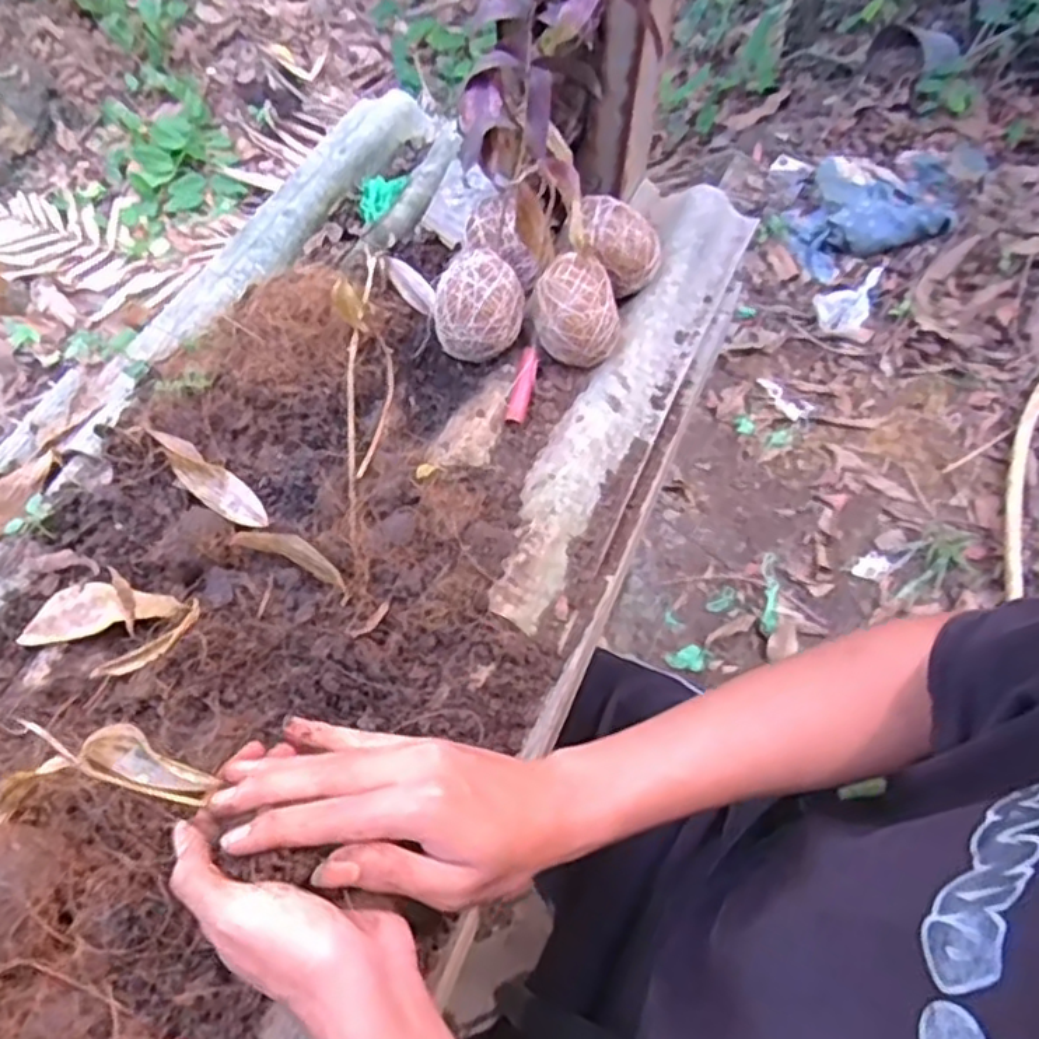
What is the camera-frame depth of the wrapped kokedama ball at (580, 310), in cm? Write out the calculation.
Edge pixels: (574, 251), (574, 367)
Real size across the view ≈ 8.1 cm
Size in the image = 367 - 251 = 116 px
Focal length ≈ 820 px
Depth = focal length · real size / size in the image = 820 · 8.1 / 116 = 57.3 cm
